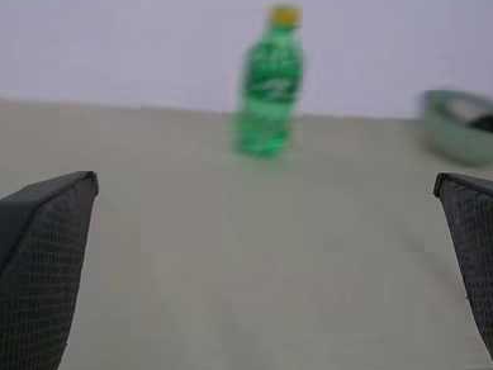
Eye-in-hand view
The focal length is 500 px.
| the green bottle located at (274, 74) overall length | 157 mm. |
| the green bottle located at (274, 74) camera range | 507 mm. |
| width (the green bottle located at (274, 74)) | 58 mm. |
